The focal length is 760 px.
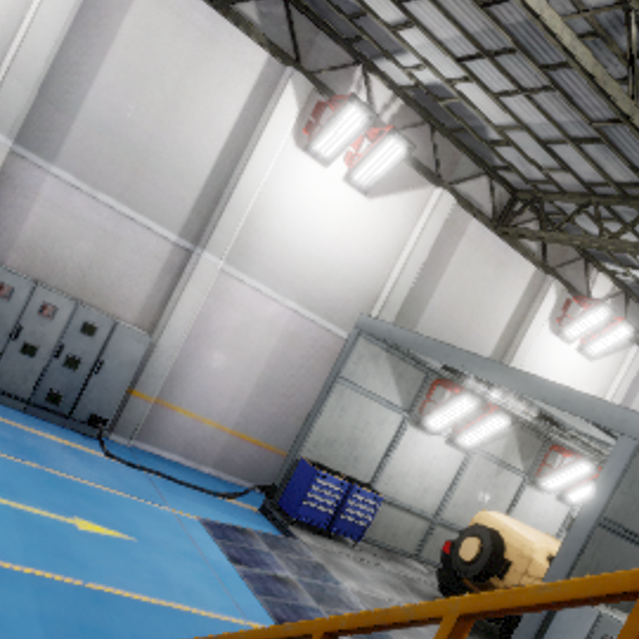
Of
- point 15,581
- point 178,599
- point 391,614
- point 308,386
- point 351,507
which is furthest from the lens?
point 308,386

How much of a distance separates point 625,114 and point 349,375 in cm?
749

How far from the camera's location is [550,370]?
20.1 meters

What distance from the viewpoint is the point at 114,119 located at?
601 inches

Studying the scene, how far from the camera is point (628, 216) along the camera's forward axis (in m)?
16.3

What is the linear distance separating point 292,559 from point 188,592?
3.36m

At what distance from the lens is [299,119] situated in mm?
16523

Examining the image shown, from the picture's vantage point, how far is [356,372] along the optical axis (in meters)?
15.6

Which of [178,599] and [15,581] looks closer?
[15,581]

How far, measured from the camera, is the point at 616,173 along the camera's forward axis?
14.8 metres

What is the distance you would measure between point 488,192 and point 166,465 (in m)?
9.65

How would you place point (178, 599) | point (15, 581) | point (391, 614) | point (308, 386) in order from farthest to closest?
point (308, 386), point (178, 599), point (15, 581), point (391, 614)

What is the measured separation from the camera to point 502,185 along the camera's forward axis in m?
18.6

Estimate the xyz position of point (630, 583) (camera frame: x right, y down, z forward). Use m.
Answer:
(0.99, 0.84, 2.18)

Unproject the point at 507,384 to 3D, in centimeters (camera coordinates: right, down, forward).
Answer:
(281, 97, 1097)

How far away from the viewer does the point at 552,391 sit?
33.2 ft

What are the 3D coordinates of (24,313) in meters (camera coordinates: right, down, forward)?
(-4.88, 0.09, 14.48)

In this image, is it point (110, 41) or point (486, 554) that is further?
point (110, 41)

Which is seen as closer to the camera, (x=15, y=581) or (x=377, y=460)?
(x=15, y=581)

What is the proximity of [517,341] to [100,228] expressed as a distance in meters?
9.97

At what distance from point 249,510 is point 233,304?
425cm

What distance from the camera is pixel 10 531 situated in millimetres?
8897

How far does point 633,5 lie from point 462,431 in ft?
29.9
